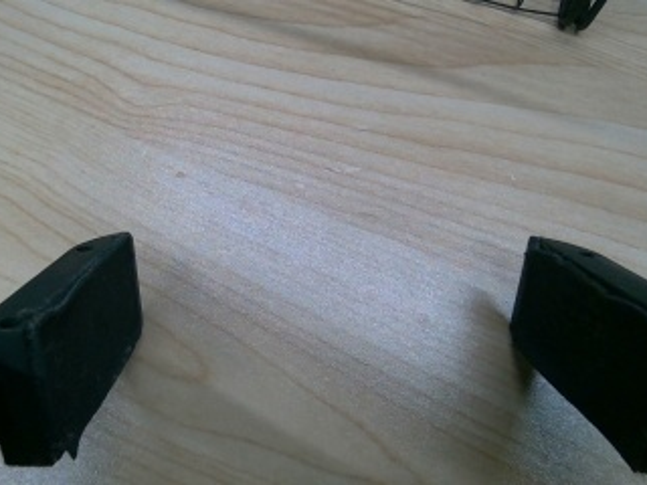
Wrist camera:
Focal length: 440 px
Now find how far point (x=201, y=160) is from point (x=215, y=447).
(A) 72 millimeters (B) 152 millimeters
A
Can you tell if point (x=201, y=160) is more than 170 millimeters away from the camera?
(A) No (B) Yes
A
i need the depth for point (x=330, y=211)
(A) 63 millimeters (B) 373 millimeters (C) 114 millimeters (D) 206 millimeters
C
Estimate depth: point (x=229, y=393).
(A) 92 millimeters (B) 320 millimeters (C) 172 millimeters (D) 598 millimeters
A
Which is further off, point (x=322, y=354) or point (x=63, y=23)?
(A) point (x=322, y=354) (B) point (x=63, y=23)
B
